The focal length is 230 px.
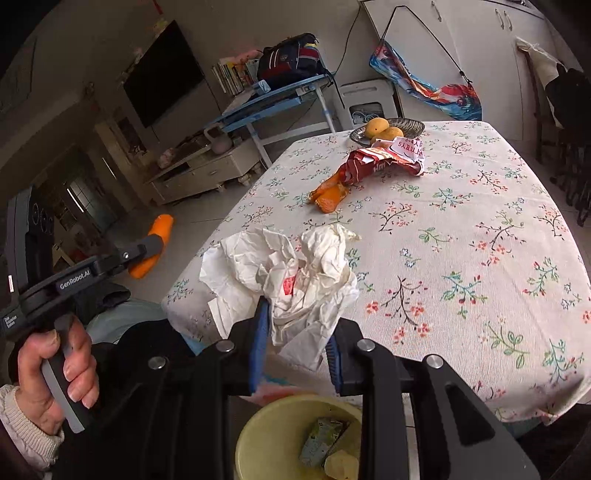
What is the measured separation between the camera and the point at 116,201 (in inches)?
138.33

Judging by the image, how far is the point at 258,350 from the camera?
0.251 ft

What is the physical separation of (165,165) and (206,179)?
66.8 cm

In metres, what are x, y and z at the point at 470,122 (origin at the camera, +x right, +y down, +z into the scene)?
(0.369, -0.266, 0.312)

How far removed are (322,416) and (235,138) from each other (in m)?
1.796

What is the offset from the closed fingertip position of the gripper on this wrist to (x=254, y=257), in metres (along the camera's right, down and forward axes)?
(-0.026, -0.031, 0.008)

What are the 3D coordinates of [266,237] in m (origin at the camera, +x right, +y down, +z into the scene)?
(-0.018, -0.007, 0.139)

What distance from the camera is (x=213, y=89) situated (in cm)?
146.7

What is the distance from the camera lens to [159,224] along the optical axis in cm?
18.9

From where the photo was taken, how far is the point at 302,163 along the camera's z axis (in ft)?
1.420

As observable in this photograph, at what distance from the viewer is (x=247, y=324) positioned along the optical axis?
0.091m

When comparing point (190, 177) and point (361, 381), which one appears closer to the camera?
point (361, 381)

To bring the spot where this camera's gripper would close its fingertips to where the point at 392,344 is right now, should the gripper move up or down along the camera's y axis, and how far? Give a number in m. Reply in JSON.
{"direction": "down", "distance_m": 0.029}

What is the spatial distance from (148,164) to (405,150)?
9.386 ft

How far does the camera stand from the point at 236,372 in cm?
6.6

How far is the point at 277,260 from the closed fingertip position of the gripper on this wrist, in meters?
0.032

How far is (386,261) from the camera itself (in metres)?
0.192

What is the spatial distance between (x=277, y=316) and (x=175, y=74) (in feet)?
7.510

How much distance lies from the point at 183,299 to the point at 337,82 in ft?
4.979

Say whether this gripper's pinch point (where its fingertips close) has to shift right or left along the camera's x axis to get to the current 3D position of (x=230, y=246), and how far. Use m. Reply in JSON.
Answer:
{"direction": "left", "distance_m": 0.043}

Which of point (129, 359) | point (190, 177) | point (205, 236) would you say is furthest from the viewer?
point (190, 177)

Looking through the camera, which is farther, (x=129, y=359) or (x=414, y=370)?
(x=129, y=359)

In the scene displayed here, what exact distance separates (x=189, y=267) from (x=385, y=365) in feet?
1.014

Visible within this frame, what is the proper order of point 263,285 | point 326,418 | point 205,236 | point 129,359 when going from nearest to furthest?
point 263,285 < point 129,359 < point 326,418 < point 205,236

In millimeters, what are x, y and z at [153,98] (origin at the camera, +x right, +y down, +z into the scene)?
(-1477, -1568, 1617)

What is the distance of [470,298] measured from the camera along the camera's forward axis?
12.9cm

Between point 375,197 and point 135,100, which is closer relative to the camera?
point 375,197
